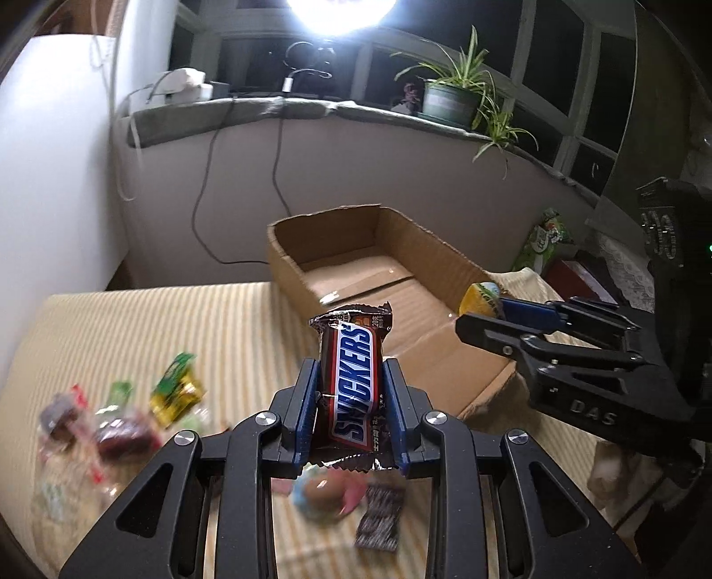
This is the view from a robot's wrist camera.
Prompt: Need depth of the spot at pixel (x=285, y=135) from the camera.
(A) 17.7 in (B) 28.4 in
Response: (A)

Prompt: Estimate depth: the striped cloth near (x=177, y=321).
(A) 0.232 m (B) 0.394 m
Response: (A)

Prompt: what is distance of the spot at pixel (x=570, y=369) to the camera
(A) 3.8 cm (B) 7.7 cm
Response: (B)

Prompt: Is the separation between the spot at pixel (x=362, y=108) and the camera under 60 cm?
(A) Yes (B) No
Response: (A)

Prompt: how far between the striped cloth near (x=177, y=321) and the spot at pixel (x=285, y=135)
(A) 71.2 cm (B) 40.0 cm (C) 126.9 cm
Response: (B)

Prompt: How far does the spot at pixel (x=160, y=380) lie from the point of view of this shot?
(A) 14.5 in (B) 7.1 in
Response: (B)

